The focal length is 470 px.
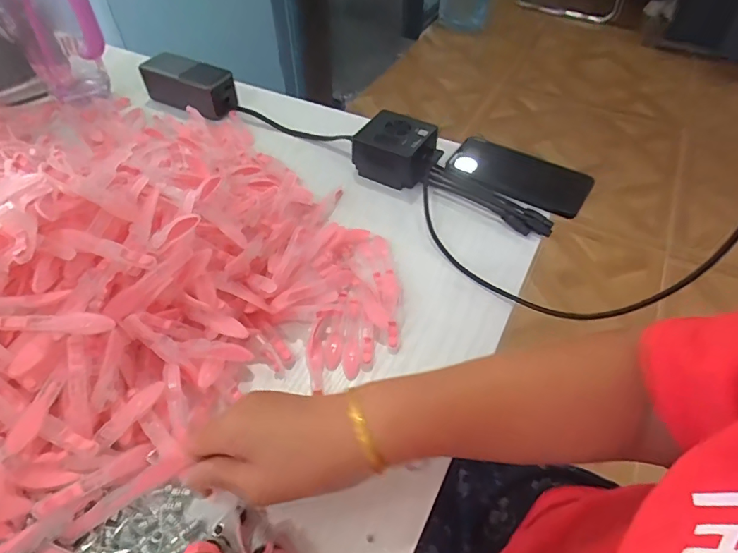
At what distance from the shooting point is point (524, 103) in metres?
2.345

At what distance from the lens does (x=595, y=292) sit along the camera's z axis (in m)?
1.524

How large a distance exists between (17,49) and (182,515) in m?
0.644

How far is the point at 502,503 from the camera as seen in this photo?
1.501ft

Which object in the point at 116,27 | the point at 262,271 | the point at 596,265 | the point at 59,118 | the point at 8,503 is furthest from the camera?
the point at 116,27

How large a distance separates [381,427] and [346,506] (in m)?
0.077

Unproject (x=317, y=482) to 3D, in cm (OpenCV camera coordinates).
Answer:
(-3.1, 12.4, 28.2)

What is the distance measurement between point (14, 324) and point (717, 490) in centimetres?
43.1

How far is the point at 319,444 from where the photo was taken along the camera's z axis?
282mm

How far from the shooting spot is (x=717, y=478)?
8.84 inches

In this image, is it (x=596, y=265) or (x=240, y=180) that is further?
(x=596, y=265)

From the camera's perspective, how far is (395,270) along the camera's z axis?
17.80 inches

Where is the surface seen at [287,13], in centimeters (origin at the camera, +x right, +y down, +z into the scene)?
(-25.5, -82.5, 146.5)

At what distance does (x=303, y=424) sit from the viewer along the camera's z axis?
0.945 ft

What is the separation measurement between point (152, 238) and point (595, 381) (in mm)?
337

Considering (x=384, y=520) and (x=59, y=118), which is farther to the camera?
(x=59, y=118)

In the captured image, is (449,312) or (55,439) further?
(449,312)

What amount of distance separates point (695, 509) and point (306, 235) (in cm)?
34.9

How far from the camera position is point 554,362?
30.9 cm

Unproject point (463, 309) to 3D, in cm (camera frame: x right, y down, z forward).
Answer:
(8.6, 3.0, 42.9)

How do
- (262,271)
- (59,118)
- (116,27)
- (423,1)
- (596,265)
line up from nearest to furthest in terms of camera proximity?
1. (262,271)
2. (59,118)
3. (596,265)
4. (116,27)
5. (423,1)

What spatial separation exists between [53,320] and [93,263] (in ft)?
0.183

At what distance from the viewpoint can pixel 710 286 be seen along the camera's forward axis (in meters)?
1.546
